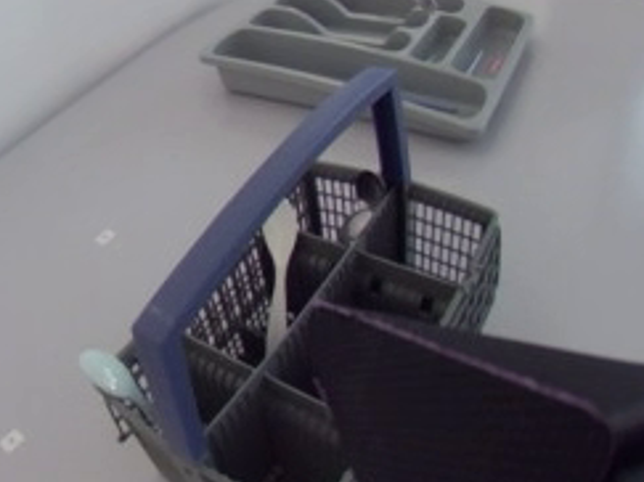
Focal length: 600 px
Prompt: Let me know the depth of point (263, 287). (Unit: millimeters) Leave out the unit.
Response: 393

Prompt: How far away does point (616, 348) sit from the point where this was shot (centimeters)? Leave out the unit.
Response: 42

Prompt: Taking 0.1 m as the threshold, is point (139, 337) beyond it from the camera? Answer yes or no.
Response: Yes.

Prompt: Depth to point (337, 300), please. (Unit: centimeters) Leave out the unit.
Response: 36

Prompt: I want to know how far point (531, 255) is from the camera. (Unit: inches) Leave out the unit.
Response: 20

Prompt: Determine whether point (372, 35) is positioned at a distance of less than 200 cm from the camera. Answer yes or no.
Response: Yes.

